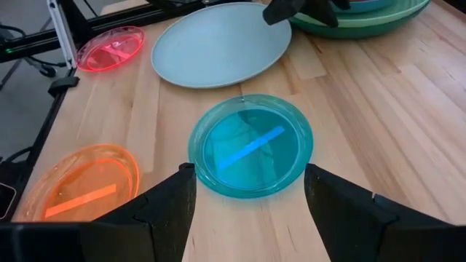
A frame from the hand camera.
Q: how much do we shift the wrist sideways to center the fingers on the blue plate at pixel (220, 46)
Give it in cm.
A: Left 3.2 cm
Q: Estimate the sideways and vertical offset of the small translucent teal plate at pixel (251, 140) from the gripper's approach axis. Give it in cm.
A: Right 1.5 cm; down 6.4 cm
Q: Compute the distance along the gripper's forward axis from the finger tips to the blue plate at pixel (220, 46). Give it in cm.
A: 37.8 cm
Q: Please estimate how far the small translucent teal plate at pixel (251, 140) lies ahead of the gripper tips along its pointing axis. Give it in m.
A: 0.191 m
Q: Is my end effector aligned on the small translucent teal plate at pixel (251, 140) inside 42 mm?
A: No
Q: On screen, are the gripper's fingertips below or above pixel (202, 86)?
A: Below
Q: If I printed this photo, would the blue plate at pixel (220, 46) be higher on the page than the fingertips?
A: Yes
